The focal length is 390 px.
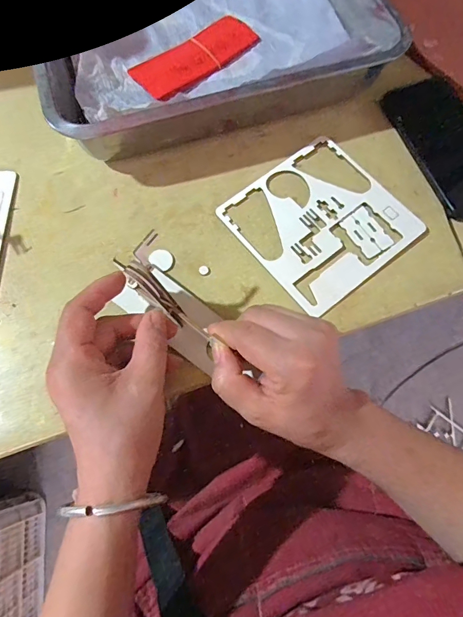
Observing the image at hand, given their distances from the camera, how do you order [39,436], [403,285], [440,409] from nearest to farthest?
[39,436], [403,285], [440,409]

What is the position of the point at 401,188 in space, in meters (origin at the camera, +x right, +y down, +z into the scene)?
(0.166, -0.117, 0.385)

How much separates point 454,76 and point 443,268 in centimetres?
23.0

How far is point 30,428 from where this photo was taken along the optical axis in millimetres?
313

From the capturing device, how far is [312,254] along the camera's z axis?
1.187 ft

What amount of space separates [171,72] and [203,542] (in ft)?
1.657

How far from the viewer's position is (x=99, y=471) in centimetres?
24.2

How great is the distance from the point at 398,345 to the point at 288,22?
34.20 inches

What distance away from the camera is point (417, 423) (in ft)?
3.389

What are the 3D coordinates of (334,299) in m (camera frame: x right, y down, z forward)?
(0.091, -0.008, 0.347)

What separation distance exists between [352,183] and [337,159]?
0.107 ft

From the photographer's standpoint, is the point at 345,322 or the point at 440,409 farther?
the point at 440,409

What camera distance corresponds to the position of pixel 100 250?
370 millimetres

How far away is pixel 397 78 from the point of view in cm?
43.0

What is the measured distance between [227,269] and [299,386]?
146 millimetres

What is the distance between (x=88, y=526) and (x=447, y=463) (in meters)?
0.248

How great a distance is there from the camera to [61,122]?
33.0cm

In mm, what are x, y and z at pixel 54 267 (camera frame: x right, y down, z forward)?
(-163, -37, 362)

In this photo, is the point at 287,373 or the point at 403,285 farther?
the point at 403,285

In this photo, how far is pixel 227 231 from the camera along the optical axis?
1.218ft

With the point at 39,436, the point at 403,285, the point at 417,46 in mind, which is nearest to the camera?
the point at 39,436

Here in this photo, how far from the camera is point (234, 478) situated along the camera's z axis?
0.467 metres

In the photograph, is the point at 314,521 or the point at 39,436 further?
the point at 314,521
